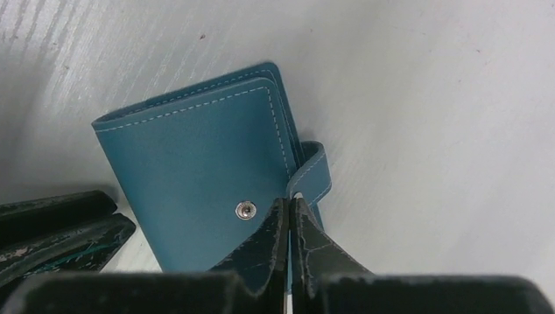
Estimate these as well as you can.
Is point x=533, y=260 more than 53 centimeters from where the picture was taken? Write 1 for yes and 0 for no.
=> 0
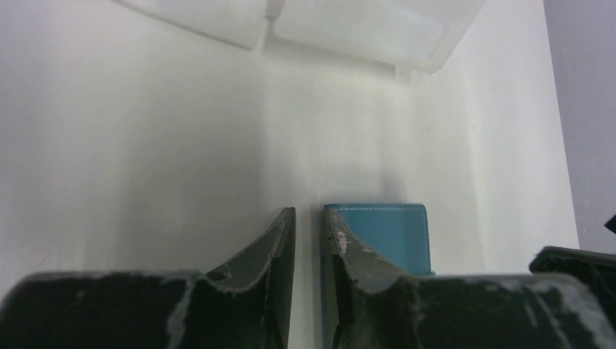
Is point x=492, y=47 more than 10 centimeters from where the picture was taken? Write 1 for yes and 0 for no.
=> 1
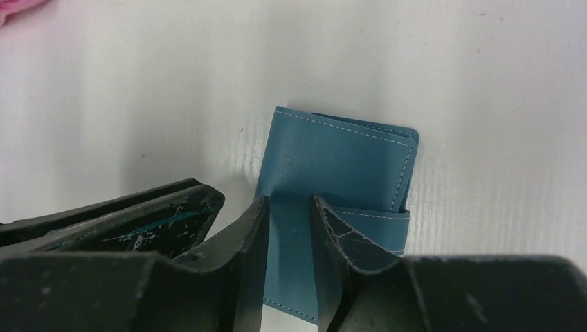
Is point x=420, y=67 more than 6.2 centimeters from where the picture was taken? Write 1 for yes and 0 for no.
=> 1
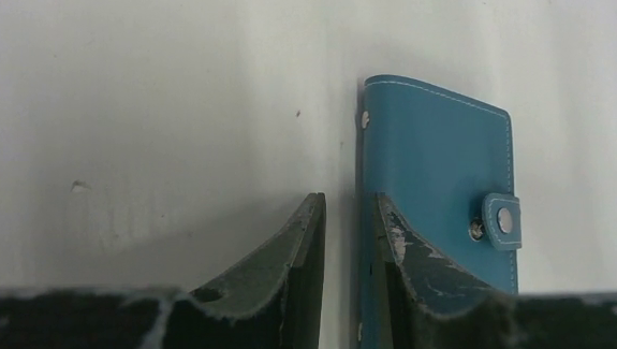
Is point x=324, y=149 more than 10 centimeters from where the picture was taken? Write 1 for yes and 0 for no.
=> 1
